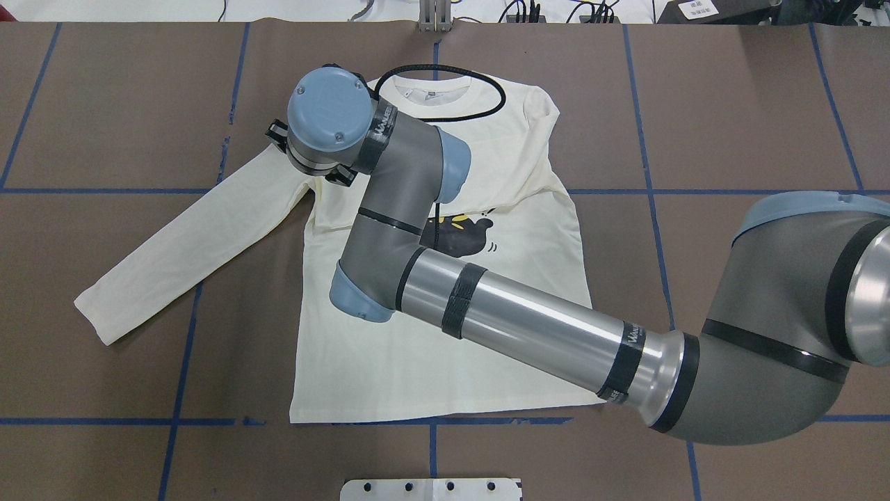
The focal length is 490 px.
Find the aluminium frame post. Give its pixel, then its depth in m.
(434, 15), 0.989 m
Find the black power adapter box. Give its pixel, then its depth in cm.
(709, 12), 111.6 cm
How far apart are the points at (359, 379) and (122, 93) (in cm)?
75.3
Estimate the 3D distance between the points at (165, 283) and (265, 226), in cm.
18.9
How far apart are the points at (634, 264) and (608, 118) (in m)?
0.308
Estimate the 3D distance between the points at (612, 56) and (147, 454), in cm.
111.1
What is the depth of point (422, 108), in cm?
96.2
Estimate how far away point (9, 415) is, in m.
0.748
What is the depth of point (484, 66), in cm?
101.0
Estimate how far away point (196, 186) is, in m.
0.899
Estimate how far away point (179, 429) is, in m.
0.750
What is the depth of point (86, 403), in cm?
75.8
